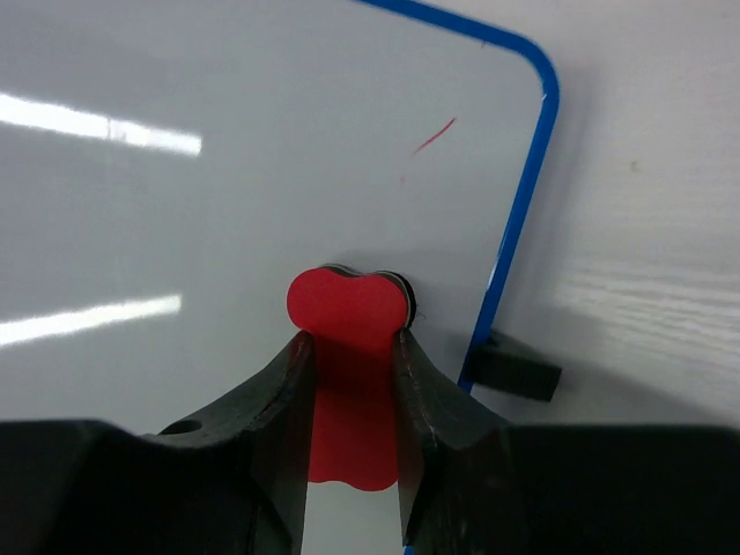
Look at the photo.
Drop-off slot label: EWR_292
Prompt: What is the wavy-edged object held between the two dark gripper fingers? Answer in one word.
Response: Eraser

Prompt: What's the as-the-crow-flies distance from the spot at pixel 515,275 to the eraser at 347,310? Tell me briefly.
Response: Close to 7.7 cm.

Prompt: distance from camera to the spot at pixel 549,325? Tell me briefly.
Response: 16.2 cm or so.

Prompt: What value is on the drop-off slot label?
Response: The drop-off slot label reads EWR_292.

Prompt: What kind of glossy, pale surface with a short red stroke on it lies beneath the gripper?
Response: A whiteboard

Prompt: What distance separates the eraser at 347,310 from the camera? Tell me briefly.
Response: Somewhere near 13.2 cm.

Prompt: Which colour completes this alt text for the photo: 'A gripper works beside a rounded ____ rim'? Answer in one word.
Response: Blue

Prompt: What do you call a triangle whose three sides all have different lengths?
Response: A scalene triangle

